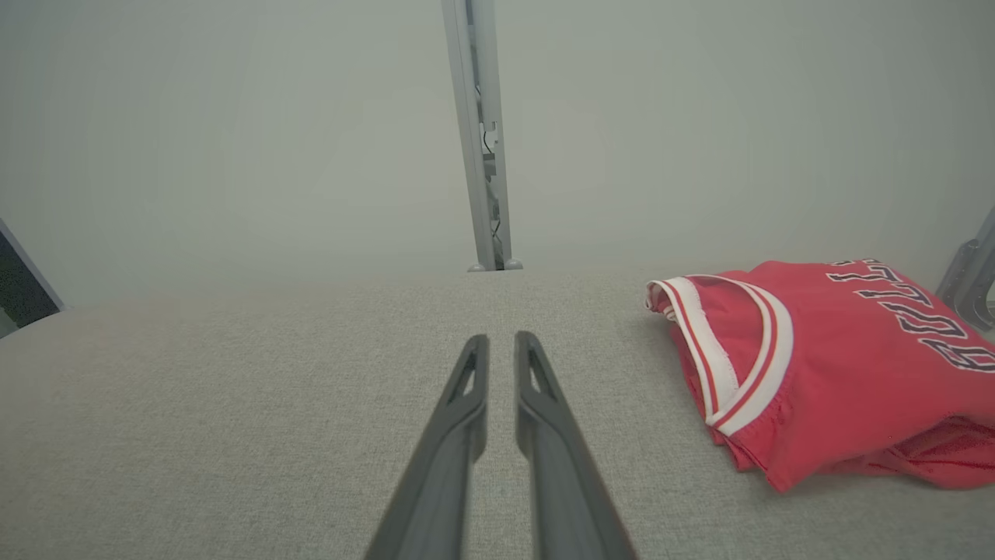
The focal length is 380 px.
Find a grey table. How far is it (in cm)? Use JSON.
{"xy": [194, 404], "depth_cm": 30.4}
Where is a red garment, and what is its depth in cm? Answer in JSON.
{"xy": [824, 374], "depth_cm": 21.4}
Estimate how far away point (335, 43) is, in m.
0.599
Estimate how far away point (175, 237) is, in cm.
76.3
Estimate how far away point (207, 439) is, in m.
0.272
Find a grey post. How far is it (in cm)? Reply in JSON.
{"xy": [474, 158], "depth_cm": 68.6}
